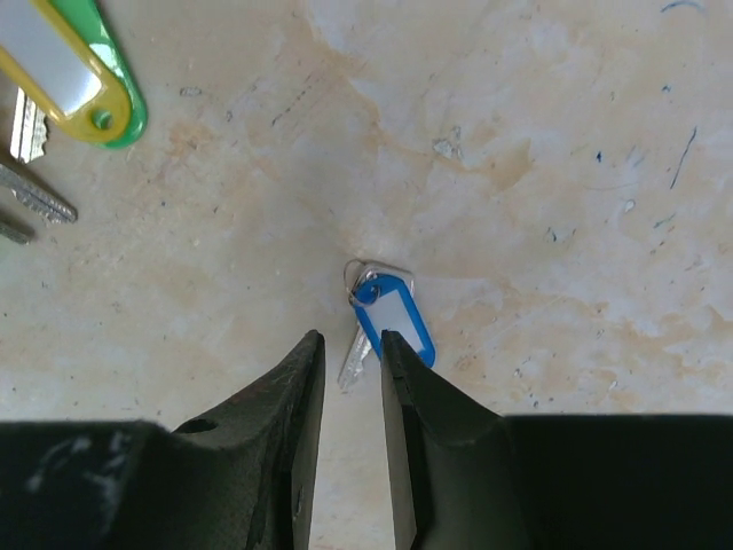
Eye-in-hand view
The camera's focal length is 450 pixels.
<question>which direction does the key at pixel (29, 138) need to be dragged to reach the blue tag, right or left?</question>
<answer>right</answer>
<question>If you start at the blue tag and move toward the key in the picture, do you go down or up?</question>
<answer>up</answer>
